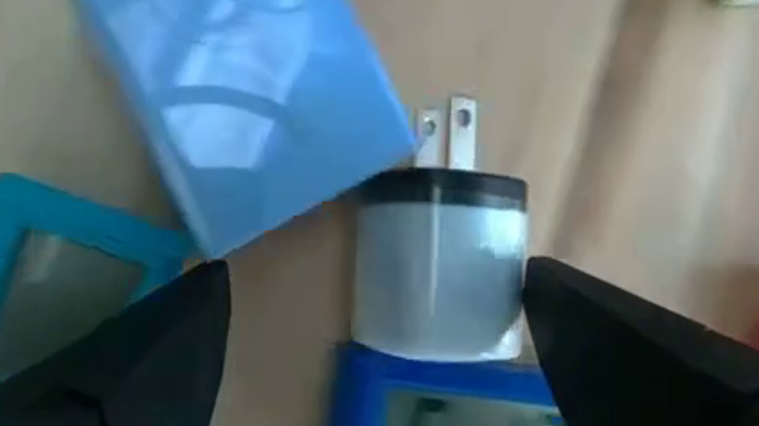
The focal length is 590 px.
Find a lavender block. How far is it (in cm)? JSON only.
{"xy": [241, 54], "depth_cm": 10.3}
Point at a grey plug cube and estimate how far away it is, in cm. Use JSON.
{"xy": [439, 261], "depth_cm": 10.5}
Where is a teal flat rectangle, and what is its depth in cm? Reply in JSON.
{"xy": [17, 304], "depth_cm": 10.5}
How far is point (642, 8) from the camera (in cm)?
16.1
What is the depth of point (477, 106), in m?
0.14
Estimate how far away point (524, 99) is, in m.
0.15
